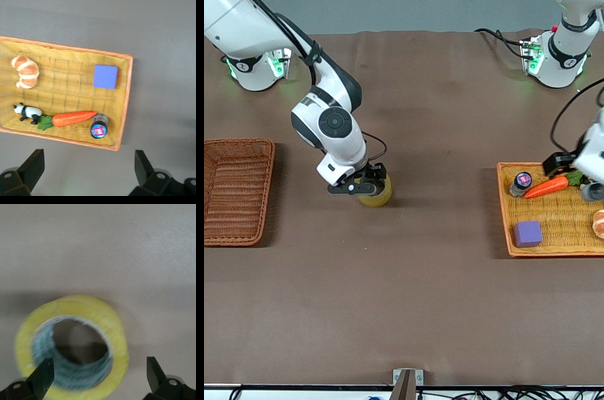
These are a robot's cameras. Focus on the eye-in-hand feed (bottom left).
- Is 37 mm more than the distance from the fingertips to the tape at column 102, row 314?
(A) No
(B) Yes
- A
